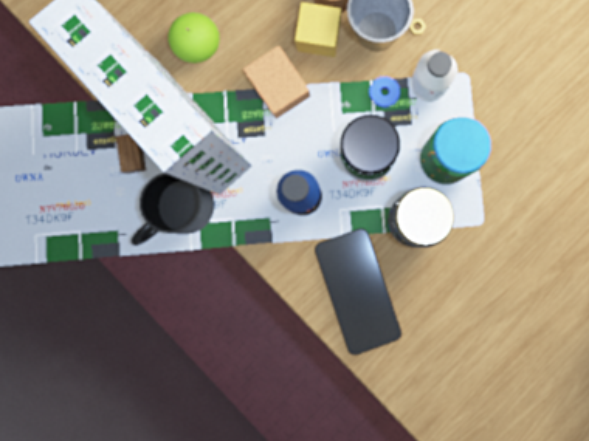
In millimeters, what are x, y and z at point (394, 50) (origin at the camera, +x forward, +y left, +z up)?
(925, -139, 237)

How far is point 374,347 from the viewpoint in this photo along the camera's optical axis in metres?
0.905

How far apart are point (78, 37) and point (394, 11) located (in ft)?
1.410

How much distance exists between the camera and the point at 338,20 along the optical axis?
34.64 inches

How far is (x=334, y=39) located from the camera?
879 millimetres

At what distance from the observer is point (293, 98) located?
0.890 metres

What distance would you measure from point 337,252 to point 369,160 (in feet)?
0.512

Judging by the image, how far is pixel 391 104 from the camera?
0.914 m

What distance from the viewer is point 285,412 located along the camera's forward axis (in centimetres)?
171.0

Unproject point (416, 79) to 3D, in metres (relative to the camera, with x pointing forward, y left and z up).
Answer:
(0.866, -0.159, 0.184)

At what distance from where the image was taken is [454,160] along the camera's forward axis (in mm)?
774

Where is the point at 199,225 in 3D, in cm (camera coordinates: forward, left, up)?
(89.3, 11.8, -0.4)

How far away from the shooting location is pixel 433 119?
91.8cm

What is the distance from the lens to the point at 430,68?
81.2 centimetres
